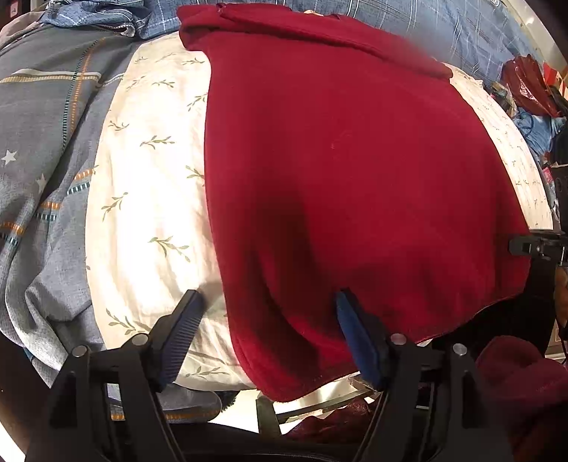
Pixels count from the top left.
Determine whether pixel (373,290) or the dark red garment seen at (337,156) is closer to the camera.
pixel (373,290)

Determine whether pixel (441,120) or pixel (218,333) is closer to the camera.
pixel (218,333)

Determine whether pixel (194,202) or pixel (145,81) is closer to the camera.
pixel (194,202)

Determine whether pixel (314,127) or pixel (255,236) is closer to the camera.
pixel (255,236)

